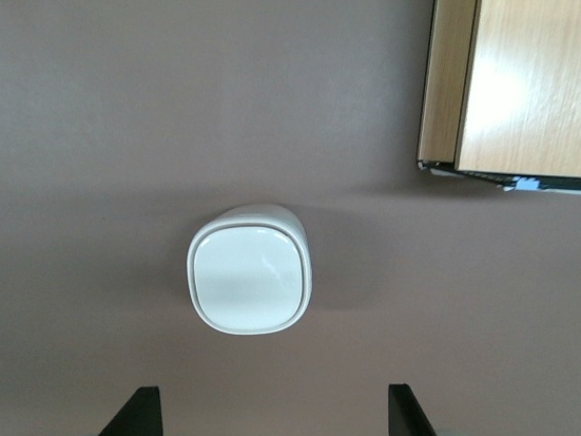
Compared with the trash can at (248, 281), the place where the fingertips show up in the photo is lower.
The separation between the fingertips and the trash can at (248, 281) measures 11.3 inches.
